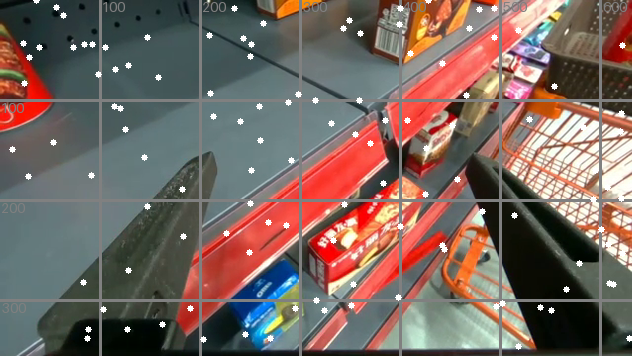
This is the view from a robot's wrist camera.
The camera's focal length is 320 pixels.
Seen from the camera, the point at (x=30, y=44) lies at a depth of 12.2 inches.
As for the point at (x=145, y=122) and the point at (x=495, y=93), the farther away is the point at (x=495, y=93).
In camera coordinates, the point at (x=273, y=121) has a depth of 10.2 inches.
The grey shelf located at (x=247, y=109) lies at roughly 10.7 inches from the camera.
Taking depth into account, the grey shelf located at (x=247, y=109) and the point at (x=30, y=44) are 9.0 inches apart.
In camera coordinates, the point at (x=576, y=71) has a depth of 19.6 inches.
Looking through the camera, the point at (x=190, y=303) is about 7.3 inches away.
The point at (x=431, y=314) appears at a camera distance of 40.2 inches.
